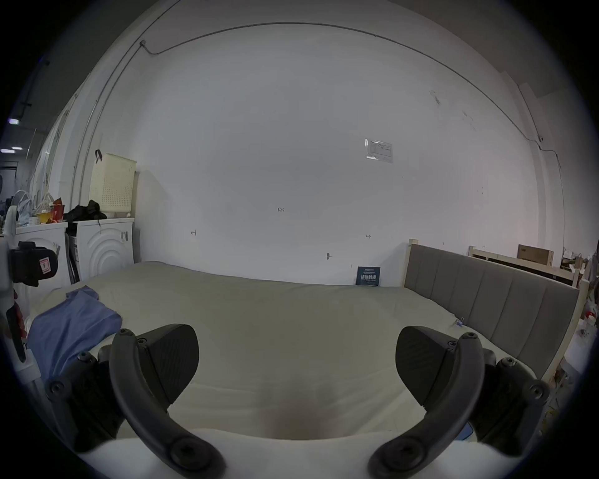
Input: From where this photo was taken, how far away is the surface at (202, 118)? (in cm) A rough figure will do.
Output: Close to 107 cm.
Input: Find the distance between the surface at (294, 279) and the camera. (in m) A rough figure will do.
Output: That's 1.19 m.
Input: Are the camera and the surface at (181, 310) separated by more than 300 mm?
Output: Yes
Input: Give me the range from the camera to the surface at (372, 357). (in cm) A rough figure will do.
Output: It's 44 cm away.
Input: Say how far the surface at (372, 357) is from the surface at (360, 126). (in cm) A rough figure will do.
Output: Looks like 140 cm.
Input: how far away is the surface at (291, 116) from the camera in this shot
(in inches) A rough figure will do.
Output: About 43 in.
